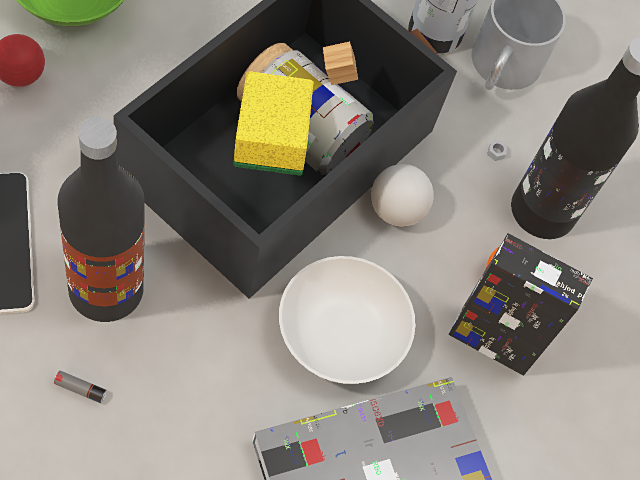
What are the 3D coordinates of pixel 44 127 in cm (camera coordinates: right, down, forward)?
(-29.8, -12.2, 129.6)

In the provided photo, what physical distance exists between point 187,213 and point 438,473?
0.357 meters

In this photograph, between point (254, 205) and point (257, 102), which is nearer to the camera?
point (257, 102)

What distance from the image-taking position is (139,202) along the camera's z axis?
3.450 ft

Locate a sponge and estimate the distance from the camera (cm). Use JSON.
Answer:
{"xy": [273, 123], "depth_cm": 116.9}

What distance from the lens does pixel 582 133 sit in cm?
115.0

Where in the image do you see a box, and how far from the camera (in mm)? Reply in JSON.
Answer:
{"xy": [520, 304], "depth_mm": 1129}

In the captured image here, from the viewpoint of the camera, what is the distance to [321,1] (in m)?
1.331

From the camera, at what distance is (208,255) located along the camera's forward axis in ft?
4.064

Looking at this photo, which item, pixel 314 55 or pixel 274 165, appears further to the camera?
pixel 314 55

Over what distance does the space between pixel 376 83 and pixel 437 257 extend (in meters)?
0.218

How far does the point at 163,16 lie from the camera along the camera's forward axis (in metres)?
1.383

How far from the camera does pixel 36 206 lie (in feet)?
4.108

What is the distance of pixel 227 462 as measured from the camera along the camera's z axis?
1.157 meters

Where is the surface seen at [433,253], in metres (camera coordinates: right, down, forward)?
(0.122, 0.015, 1.291)

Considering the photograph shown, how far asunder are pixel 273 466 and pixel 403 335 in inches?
7.59

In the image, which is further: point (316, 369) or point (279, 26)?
point (279, 26)

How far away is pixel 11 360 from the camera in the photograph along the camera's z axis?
1.174 metres

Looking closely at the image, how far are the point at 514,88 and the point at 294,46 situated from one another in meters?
0.262
